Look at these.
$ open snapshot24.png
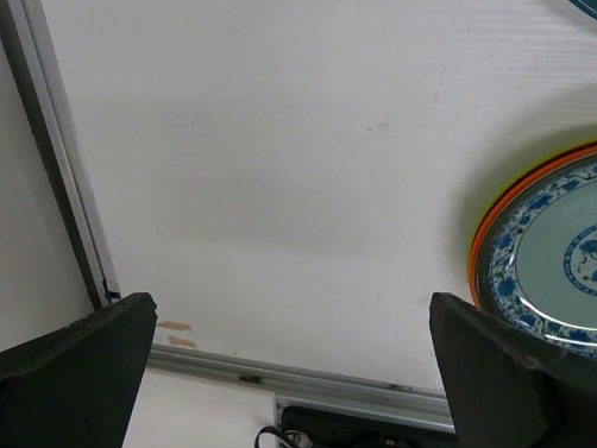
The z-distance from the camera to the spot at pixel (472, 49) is 23.9cm.
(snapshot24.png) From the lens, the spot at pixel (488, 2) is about 22.8cm away.
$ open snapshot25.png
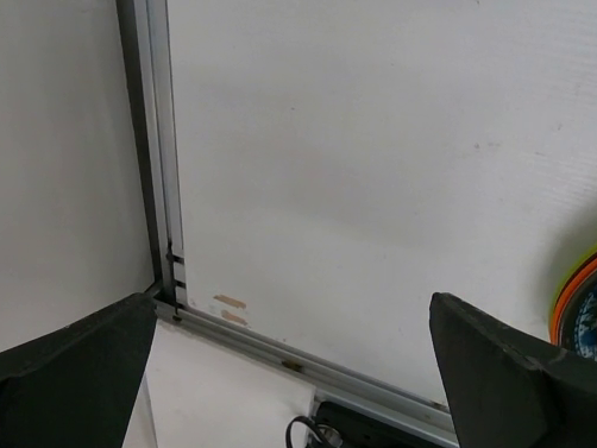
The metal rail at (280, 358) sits 40.8cm from the camera.
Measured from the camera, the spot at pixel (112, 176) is 40.6cm away.
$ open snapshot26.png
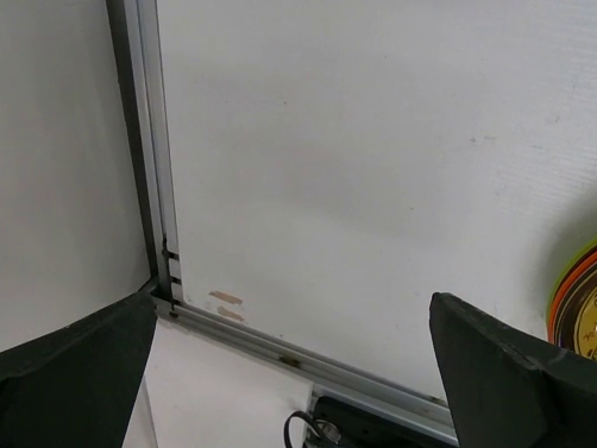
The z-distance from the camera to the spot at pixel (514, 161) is 24.5cm.
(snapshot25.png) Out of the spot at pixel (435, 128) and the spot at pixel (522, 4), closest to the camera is the spot at pixel (522, 4).
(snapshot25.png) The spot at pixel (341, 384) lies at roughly 39.3cm from the camera.
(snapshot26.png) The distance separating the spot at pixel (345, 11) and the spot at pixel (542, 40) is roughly 9.6cm.
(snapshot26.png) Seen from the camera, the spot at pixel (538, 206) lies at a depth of 25.1cm.
